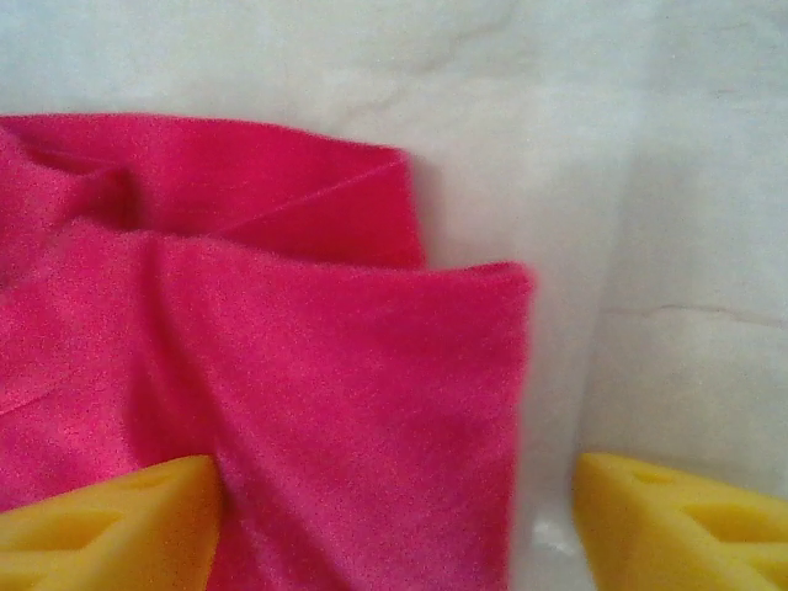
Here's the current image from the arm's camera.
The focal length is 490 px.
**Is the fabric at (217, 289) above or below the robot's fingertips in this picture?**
above

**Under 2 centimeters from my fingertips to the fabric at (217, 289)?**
no

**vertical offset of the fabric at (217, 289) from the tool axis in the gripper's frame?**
up 3.4 centimeters

